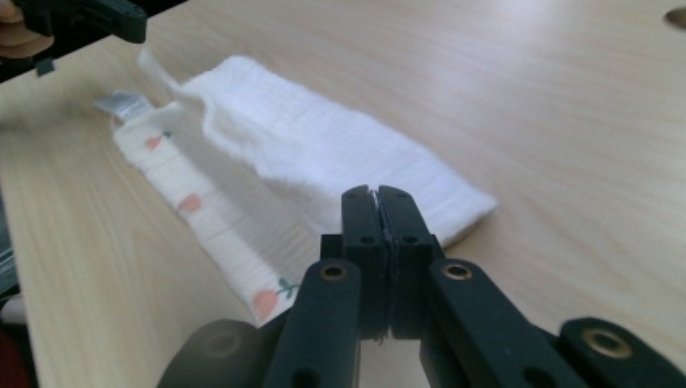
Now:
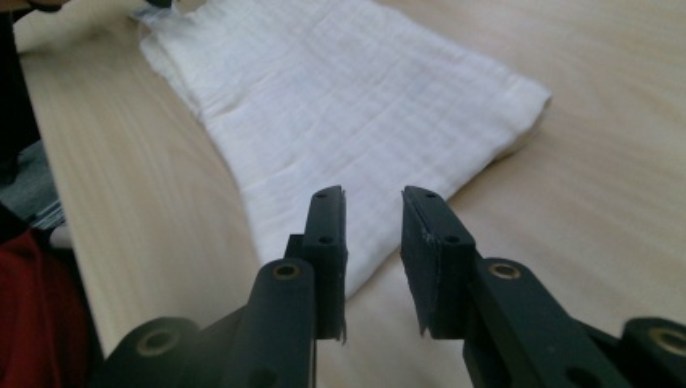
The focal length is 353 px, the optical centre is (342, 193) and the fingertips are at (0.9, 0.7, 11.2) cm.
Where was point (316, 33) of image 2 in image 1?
[297, 126]
